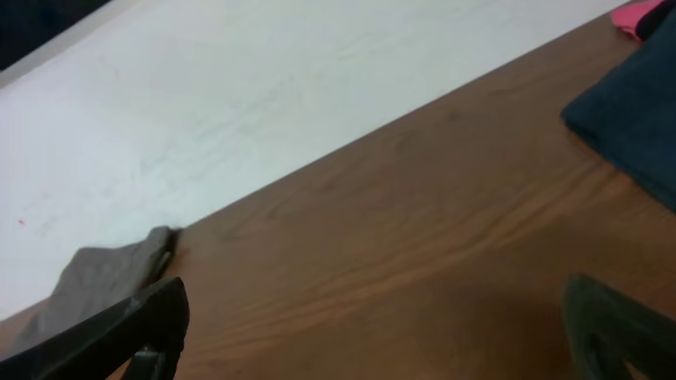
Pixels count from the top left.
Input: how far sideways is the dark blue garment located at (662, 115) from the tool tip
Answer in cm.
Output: 27.3 to the right
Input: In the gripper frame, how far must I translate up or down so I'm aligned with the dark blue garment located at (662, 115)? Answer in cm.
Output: 3.2 down
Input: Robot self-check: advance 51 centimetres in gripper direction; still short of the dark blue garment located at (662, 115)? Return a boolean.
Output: False
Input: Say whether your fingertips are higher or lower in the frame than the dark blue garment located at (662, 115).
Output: Lower
